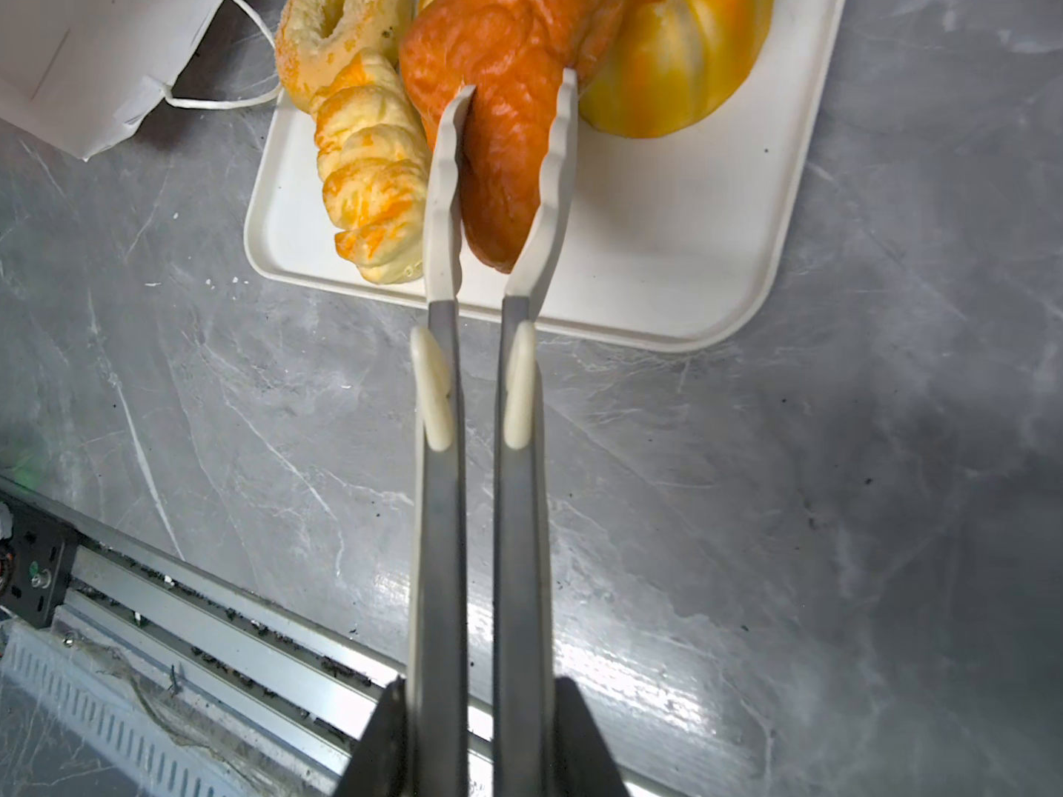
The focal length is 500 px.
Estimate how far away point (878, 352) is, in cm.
19.0
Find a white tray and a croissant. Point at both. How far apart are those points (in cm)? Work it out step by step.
White tray: at (683, 202), depth ≈ 22.3 cm
Croissant: at (371, 162), depth ≈ 24.3 cm
Offset in the image plane ≈ 14.5 cm
Depth offset = 24.3 − 22.3 = 2.0 cm
Straight-line distance = √(offset in the image plane² + depth offset²) = √(14.5² + 2.0²) = 14.6 cm
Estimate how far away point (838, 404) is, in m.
0.193
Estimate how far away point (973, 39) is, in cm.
19.0
